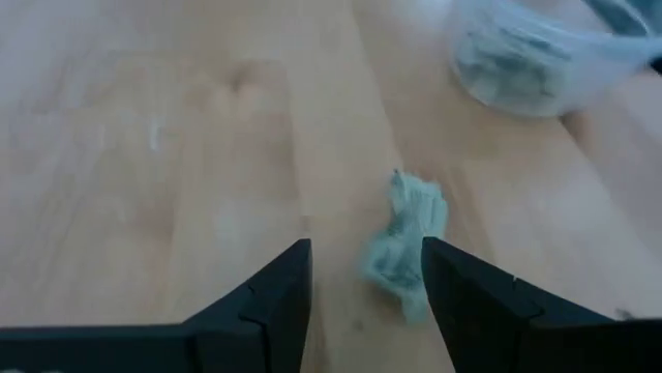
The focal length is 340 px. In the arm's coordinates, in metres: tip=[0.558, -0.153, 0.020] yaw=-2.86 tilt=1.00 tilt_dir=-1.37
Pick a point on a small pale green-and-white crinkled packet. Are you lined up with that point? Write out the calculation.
Small pale green-and-white crinkled packet: pixel (406, 238)
Where the gripper would land if lowered straight down: (358, 263)
Offset right in the image ≈ 0.016 m
Offset up in the image ≈ 0.007 m
Image right, in the arm's axes = (cos(yaw), sin(yaw)) = (cos(-2.86), sin(-2.86)) = (-0.961, -0.278)
Image up, in the arm's axes = (-sin(yaw), cos(yaw)) = (0.278, -0.961)
Move = offset right × image right + offset up × image up = 0.016 × (-0.961, -0.278) + 0.007 × (0.278, -0.961) = (-0.013, -0.011) m
Goal = tip + move = (0.558, -0.153) + (-0.013, -0.011) = (0.545, -0.164) m
Length of the move = √((-0.013)² + (-0.011)²) = 0.017 m
Lined up (within 0.02 m)? 0.017 < 0.02, so yes
